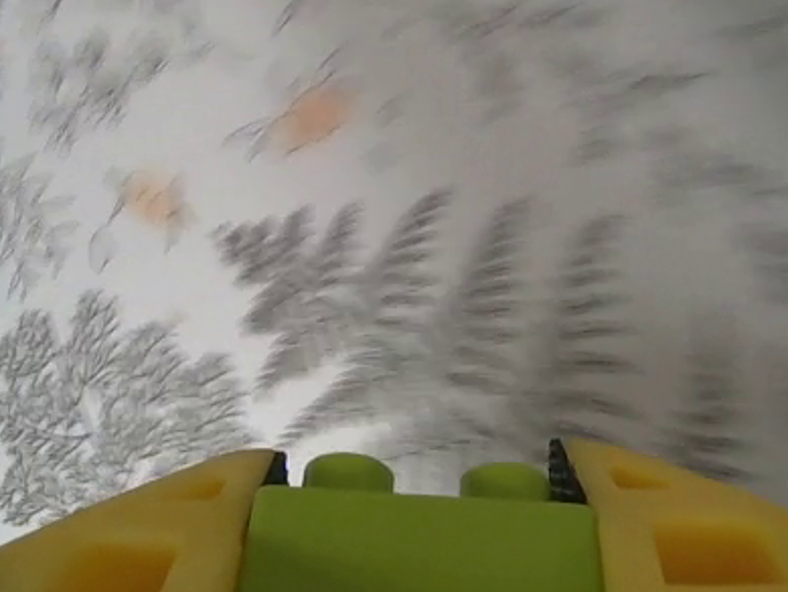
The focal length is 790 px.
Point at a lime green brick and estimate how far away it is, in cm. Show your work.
Pixel: (359, 580)
Opposite edges: (240, 579), (600, 579)
Apparent size = 600 - 240 = 360 px
Physical size ≈ 3.0 cm
Distance = focal length * physical size / apparent size = 790 * 3.0 / 360 = 6.6 cm
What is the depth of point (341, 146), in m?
0.188
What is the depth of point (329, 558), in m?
0.067
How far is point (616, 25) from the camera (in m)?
0.189
